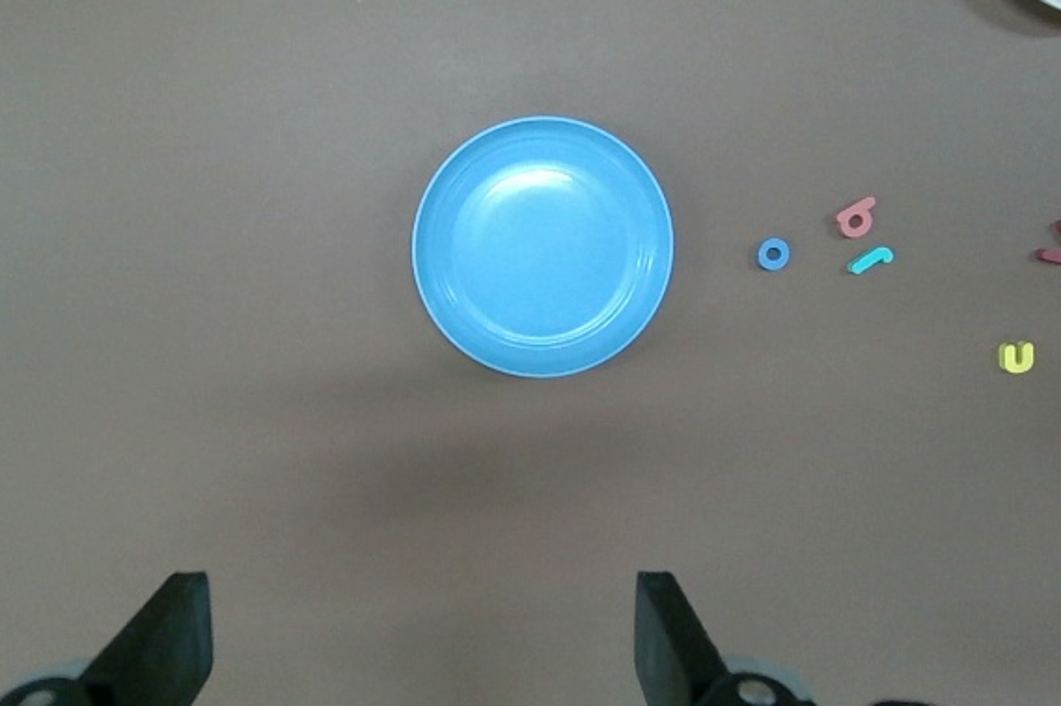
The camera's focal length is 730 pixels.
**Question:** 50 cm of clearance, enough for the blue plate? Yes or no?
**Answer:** Yes.

